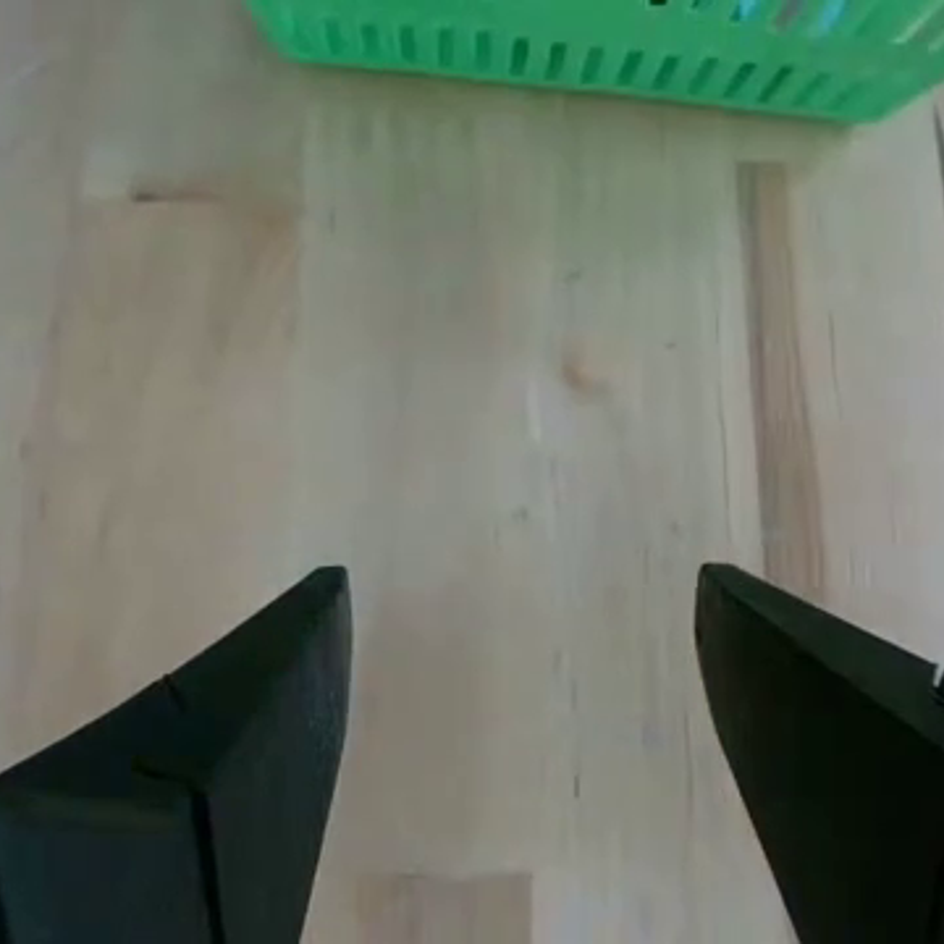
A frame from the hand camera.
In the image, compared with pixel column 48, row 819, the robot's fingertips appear higher.
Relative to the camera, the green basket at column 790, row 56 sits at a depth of 15.1cm.
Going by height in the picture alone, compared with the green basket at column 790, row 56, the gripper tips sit lower.
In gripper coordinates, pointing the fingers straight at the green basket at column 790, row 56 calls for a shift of 4.8cm to the right and 7.2cm up.
